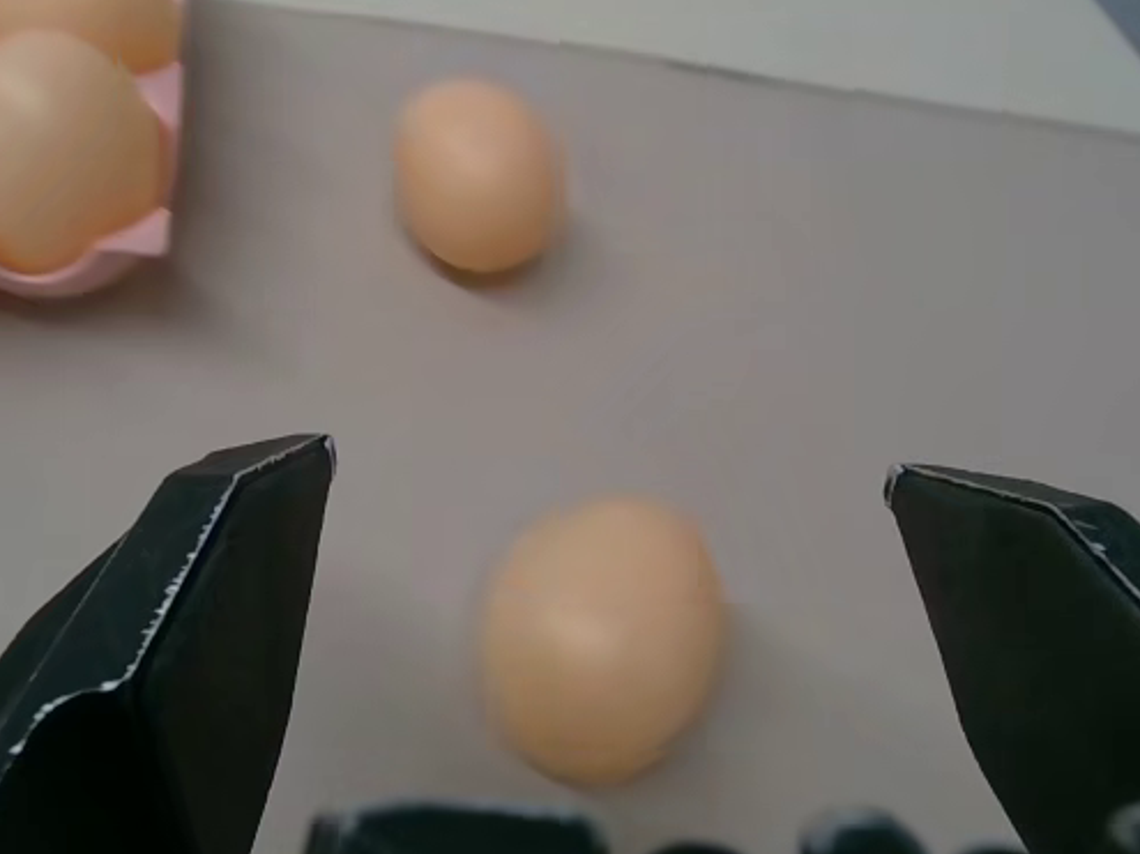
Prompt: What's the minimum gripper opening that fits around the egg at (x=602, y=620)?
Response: About 4.2 centimeters

